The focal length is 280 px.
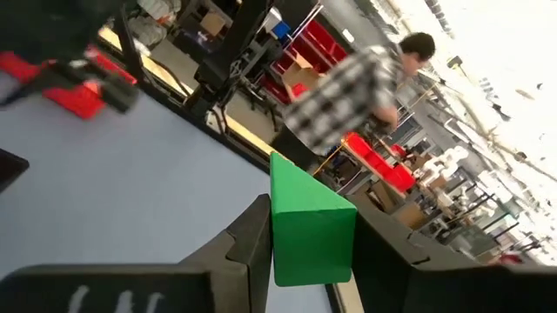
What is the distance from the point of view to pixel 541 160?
3848mm

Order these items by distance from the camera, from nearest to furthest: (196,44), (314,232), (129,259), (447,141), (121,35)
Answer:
(314,232) → (129,259) → (121,35) → (196,44) → (447,141)

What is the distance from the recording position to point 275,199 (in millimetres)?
96

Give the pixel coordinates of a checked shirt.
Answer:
[348, 91]

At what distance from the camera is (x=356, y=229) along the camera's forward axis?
0.086 metres

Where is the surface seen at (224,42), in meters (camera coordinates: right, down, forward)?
(-0.105, -0.227, 0.549)

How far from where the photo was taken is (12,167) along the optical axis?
24.0 cm

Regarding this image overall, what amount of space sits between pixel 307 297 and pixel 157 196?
11.96 inches

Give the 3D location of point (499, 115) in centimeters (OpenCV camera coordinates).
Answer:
(317.3, -61.5, 400.4)

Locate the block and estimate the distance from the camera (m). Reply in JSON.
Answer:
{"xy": [309, 233], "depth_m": 0.090}

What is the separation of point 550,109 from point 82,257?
4.777 meters

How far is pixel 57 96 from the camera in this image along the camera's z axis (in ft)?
1.266

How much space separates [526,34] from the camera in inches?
124.16

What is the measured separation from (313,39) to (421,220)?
2787 millimetres

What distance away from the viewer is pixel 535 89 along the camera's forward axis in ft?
11.326

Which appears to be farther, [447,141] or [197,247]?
[447,141]

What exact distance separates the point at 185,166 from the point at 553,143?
16.040ft

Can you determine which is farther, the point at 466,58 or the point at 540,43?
the point at 466,58

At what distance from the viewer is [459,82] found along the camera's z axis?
4168 millimetres
